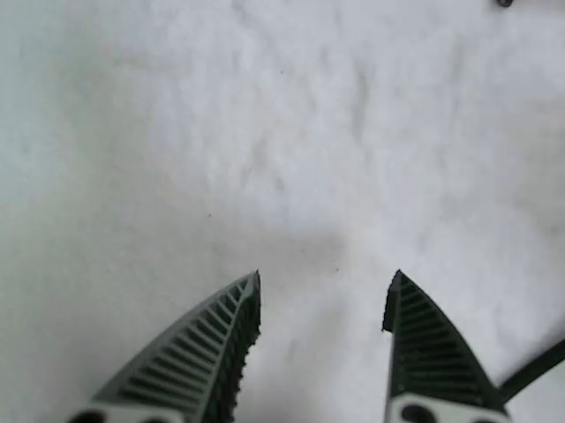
<question>Where along the depth axis is the table at (266,132), counting from the camera in inches?</question>
<answer>5.9 in</answer>
<question>From the camera, how far is the surface at (327,57) in inches?</question>
<answer>5.7 in</answer>
<question>Tell me which of the surface at (335,138) and the surface at (244,280) sits nearer to the lens.</question>
<answer>the surface at (244,280)</answer>
<question>Which sits further from the lens, the surface at (149,217) or the surface at (404,285)?</question>
<answer>the surface at (149,217)</answer>
<question>Depth ordering question: the surface at (138,137) in front of the surface at (531,110) relative to the camera?</question>
<answer>no</answer>
